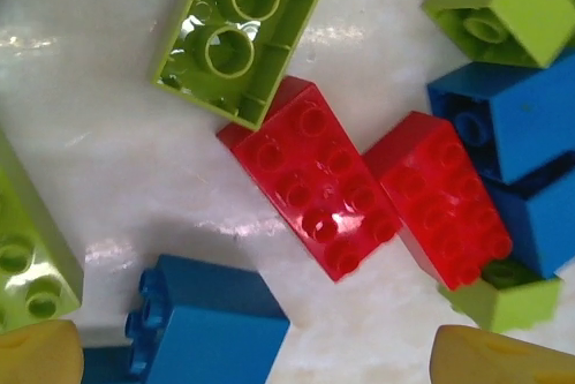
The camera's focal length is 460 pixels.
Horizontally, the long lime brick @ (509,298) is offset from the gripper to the right.
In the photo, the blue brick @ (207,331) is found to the left of the gripper.
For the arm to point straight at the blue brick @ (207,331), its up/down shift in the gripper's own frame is 0.025 m down.
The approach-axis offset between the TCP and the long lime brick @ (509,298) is 0.064 m.
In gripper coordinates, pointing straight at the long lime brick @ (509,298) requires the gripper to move down.
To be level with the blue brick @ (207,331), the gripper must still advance 0.030 m.
